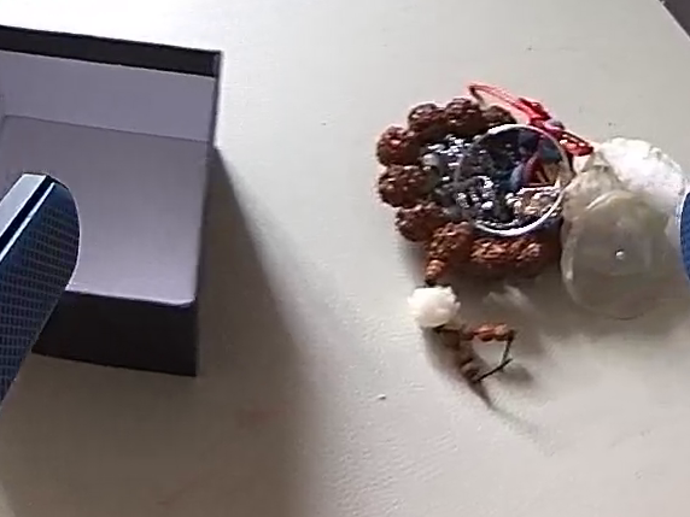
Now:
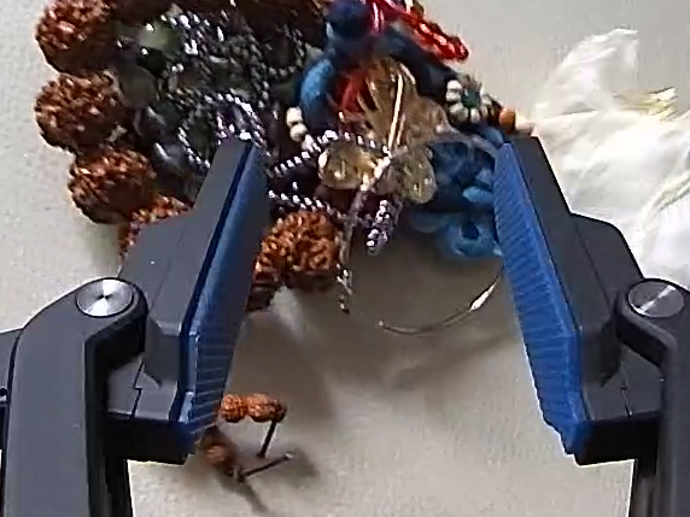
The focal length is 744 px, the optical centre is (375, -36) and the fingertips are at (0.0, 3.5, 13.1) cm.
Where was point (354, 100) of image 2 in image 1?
[537, 179]
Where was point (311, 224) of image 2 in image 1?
[526, 237]
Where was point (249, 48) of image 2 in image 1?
[489, 154]
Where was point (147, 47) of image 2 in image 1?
[437, 154]
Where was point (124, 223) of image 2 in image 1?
[428, 241]
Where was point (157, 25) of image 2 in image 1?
[441, 143]
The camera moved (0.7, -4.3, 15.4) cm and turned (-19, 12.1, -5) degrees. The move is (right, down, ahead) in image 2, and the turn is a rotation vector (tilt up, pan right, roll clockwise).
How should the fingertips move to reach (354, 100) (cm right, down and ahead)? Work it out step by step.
In image 1: (537, 179)
Lens distortion: too large to triangulate
Depth ~ 16.6 cm
Right of the camera = (x - centre x) * depth / focal length = (354 - 375) * 16.6 / 744 = -0.5 cm
Down from the camera = (y - centre y) * depth / focal length = (100 - (-36)) * 16.6 / 744 = 3.0 cm
From the fingertips = (right, down, depth) - fingertips = (-0.5, 3.0, 16.6) - (0.0, 3.5, 13.1) = (-0.5, -0.5, 3.5) cm
If I closed now, would that point be between the fingertips? no
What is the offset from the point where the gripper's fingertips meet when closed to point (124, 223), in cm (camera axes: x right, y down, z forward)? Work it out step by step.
In image 1: (428, 241)
Lens distortion: significant, but it mostly cancels in the depth
Without the rotation = (428, 241) rotated by (19, -12.1, 5) degrees = (258, -20)
Disparity in y = -20 - 223 = -243 px
Pixels from centre = -20 - (-36) = 16 px
Depth = (focal length * move down - pixels from centre * move ahead) / disparity = (744 * (-4.3) - 16 * 15.4) / (-243) = (-3199.2 - 246.4) / (-243) = -3445.6 / (-243) = 14.2 cm
Right of the camera ~ -5.2 cm
Down from the camera ~ 5.4 cm
From the fingertips = (right, down, depth) - fingertips = (-5.2, 5.4, 14.2) - (0.0, 3.5, 13.1) = (-5.2, 1.9, 1.1) cm
If I closed now, would that point be between the fingertips? no
